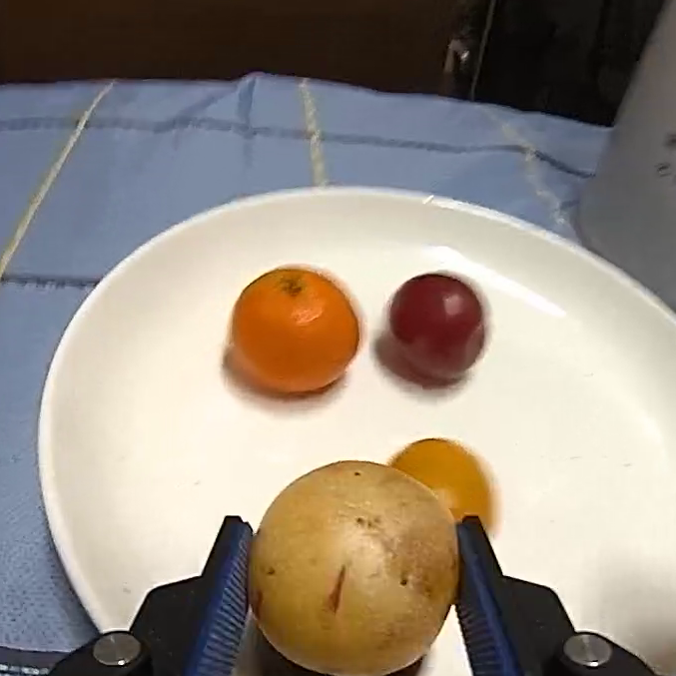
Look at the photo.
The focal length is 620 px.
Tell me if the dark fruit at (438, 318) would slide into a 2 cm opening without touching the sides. No.
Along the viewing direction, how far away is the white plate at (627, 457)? 0.226 m.
